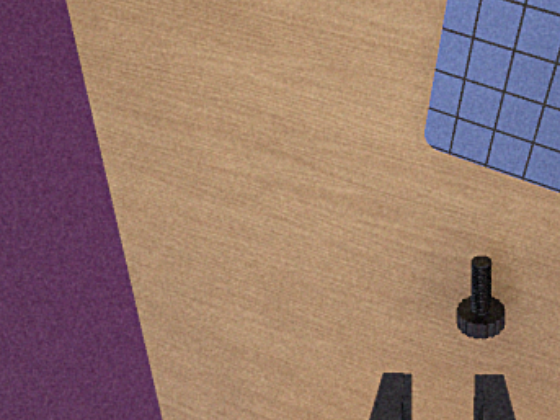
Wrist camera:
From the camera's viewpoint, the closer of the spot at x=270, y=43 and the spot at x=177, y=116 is the spot at x=270, y=43.
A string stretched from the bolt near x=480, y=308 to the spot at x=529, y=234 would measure 51 mm.
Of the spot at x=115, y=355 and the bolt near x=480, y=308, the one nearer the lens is the bolt near x=480, y=308.
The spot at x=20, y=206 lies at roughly 1981 mm from the camera.
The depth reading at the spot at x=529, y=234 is 324 mm.
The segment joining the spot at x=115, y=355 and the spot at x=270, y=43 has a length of 1930 mm.
